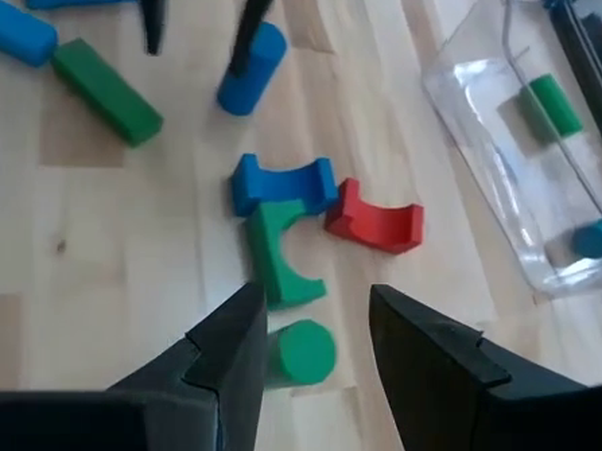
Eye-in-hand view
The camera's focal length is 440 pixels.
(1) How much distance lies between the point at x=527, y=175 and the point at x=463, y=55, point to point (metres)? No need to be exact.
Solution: Looks like 0.13 metres.
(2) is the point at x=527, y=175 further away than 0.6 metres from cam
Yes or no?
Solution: No
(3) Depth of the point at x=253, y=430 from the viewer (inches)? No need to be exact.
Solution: Maybe 3 inches.
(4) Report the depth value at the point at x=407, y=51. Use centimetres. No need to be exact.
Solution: 41 centimetres from the camera.
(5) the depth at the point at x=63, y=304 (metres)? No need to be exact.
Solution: About 0.22 metres from the camera.
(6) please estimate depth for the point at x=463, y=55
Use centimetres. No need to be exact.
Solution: The camera is 40 centimetres from the point at x=463, y=55.
